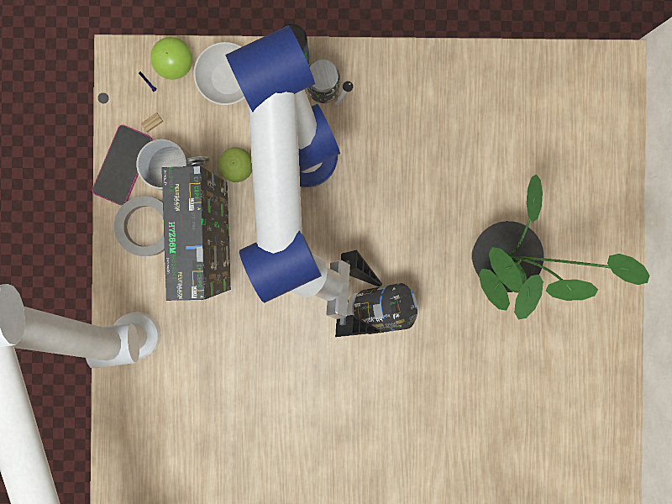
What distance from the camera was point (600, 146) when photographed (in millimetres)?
1385

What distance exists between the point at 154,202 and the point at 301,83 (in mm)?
478

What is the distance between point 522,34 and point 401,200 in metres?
1.134

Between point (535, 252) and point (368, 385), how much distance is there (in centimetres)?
39.7

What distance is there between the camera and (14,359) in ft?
2.665

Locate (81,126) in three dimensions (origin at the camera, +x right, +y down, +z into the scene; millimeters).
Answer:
(-785, -387, 2259)

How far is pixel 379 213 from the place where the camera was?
1386mm

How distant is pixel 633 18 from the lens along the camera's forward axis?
2256 mm

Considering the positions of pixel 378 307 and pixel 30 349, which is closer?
pixel 30 349

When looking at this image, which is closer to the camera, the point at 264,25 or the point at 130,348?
the point at 130,348

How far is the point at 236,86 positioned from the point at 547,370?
795 mm

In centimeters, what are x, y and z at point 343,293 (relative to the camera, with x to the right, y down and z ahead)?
(1.2, 6.8, 120.1)

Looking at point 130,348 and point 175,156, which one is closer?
point 130,348

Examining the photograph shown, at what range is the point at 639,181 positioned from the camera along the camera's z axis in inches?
54.53

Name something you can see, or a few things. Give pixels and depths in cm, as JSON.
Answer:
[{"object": "mug", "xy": [163, 157], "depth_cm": 138.2}]

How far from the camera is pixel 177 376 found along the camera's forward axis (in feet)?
4.552

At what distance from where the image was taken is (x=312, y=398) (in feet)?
4.552

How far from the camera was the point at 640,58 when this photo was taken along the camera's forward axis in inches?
54.49
